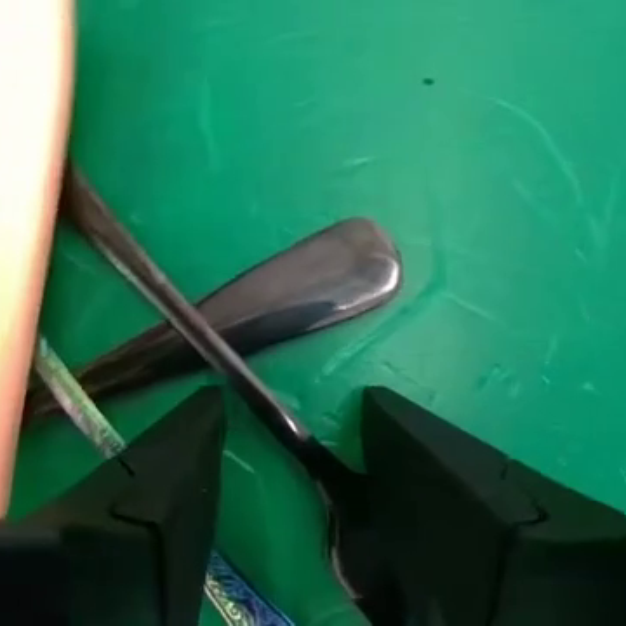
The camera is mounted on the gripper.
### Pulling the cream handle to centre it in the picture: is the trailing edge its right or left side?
left

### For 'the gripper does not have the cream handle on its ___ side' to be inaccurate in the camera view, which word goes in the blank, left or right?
left

